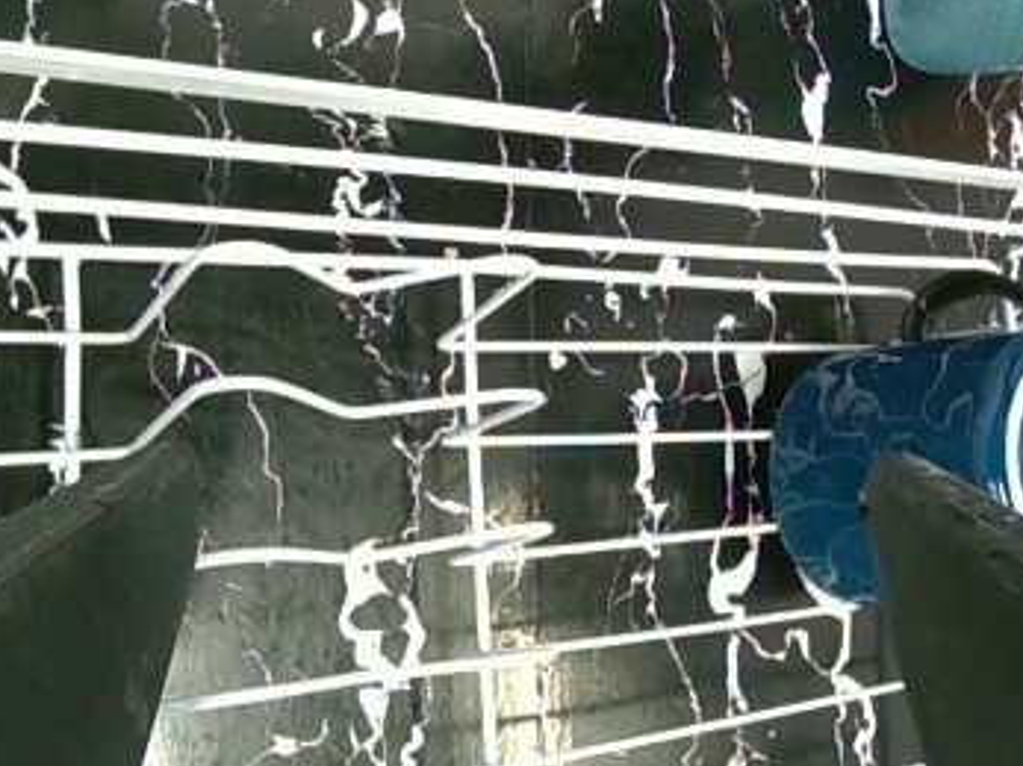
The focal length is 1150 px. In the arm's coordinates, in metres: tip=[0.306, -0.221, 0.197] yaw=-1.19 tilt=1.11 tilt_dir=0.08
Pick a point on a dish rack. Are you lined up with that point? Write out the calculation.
Dish rack: at (538, 679)
Going straight down, the gripper lands at: (191, 494)
Error right in the image ≈ 0.108 m
Error up in the image ≈ -0.054 m
Image right, in the arm's axes = (cos(yaw), sin(yaw)) = (cos(-1.19), sin(-1.19)) = (0.372, -0.928)
Image up, in the arm's axes = (-sin(yaw), cos(yaw)) = (0.928, 0.372)
Move = error right × image right + error up × image up = 0.108 × (0.372, -0.928) + (-0.054) × (0.928, 0.372) = (-0.010, -0.120) m
Target = tip + move = (0.306, -0.221) + (-0.010, -0.120) = (0.296, -0.341) m
Distance to move = √((-0.010)² + (-0.120)²) = 0.120 m
Lined up (within 0.02 m)? 0.120 ≥ 0.02, so no
